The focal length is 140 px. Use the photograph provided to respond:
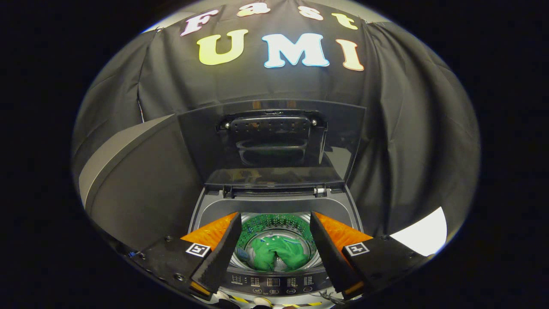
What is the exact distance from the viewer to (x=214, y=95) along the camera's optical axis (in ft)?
2.228

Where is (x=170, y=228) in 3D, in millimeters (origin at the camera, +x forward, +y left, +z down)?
(186, 216, 156)

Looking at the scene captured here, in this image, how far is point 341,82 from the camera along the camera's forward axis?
0.646 metres

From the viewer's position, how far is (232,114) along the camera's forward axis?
22.1 cm

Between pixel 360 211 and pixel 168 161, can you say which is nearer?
pixel 168 161

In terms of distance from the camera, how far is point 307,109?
21.4 centimetres

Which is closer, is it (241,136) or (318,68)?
(241,136)

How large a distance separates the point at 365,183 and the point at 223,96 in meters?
1.197

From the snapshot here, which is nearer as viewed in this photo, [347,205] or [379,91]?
[347,205]

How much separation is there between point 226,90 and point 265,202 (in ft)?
2.418

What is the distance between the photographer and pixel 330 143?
0.256 metres

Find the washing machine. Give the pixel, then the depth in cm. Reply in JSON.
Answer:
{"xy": [201, 206], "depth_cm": 28.3}

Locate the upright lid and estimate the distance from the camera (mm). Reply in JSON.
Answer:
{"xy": [339, 142], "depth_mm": 254}

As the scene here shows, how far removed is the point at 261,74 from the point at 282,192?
0.708 m

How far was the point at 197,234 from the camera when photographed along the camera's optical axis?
8.6 centimetres

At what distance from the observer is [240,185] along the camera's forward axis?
1.044 ft

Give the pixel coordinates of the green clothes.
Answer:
[279, 252]

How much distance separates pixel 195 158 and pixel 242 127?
0.502 ft

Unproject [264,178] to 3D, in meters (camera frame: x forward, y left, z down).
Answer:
(0.312, 0.030, 0.046)

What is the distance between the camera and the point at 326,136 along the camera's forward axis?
246 millimetres
